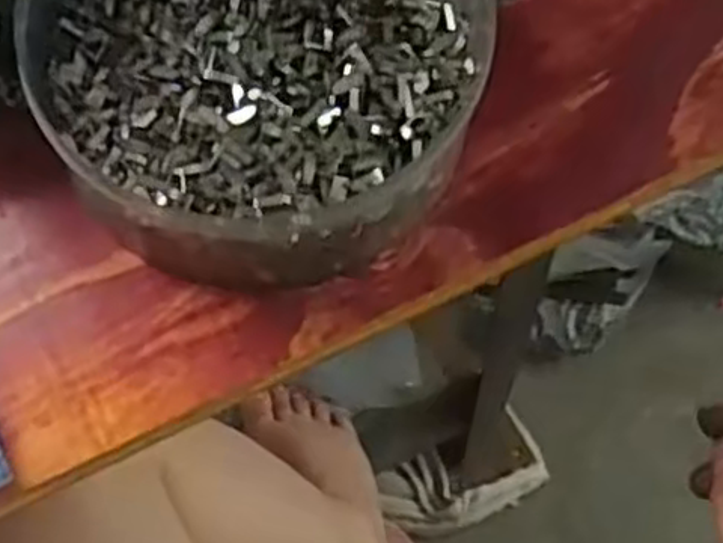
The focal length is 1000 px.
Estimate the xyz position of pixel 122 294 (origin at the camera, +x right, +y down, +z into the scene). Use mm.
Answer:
(-75, 7, 307)

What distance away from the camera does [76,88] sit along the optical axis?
12.22 inches

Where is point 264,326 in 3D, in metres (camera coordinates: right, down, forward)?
(-0.030, 0.017, 0.303)

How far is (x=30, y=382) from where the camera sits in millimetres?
295

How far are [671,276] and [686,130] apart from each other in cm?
87.9

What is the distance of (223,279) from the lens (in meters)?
0.31

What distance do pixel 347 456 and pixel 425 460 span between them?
0.592ft

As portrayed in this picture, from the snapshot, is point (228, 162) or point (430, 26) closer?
point (228, 162)

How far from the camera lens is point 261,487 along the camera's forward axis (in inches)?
24.30

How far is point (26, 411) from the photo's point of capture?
290 mm

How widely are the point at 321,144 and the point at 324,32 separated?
3.7 cm

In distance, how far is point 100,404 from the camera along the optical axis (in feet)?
0.96

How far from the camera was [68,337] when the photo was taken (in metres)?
0.30

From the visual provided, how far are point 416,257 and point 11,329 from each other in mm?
128

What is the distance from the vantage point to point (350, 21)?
30.5 centimetres

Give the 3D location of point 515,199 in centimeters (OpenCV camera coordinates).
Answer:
(4.8, -2.2, 32.6)

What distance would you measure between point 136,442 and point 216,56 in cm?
11.6

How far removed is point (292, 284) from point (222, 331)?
0.03 meters

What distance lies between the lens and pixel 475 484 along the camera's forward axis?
100.9 centimetres

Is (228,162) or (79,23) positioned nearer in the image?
(228,162)
